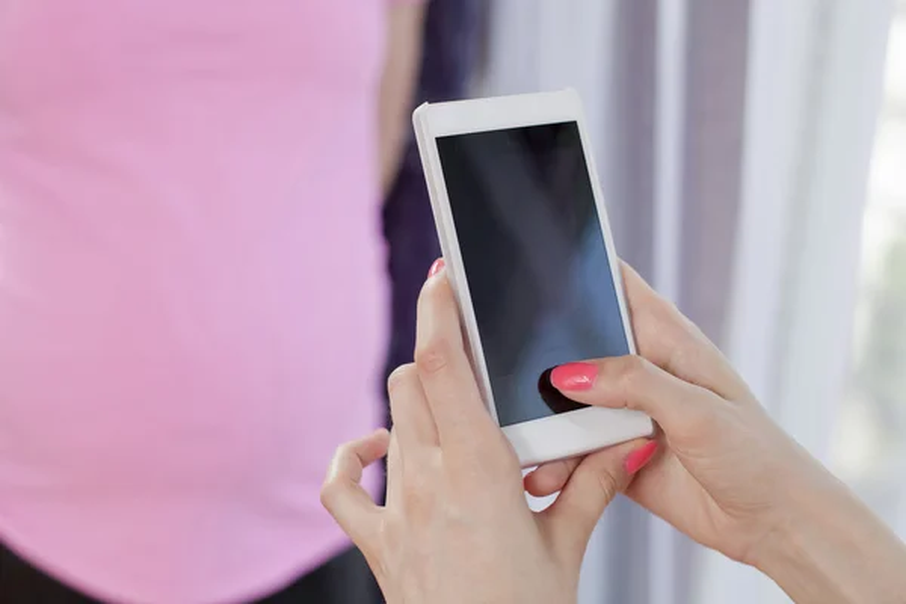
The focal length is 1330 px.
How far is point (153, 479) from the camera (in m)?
0.607
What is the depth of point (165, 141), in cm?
59.0
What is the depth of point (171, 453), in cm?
60.4
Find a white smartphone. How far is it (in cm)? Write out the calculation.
Location: (527, 263)
Endpoints: (491, 100), (570, 456)
Size in pixels = sqrt((570 - 491)^2 + (456 - 100)^2) = 365 px
Physical size ≈ 13.9 cm
Distance from the camera = focal length * physical size / size in pixels = 1330 * 13.9 / 365 = 50.6 cm
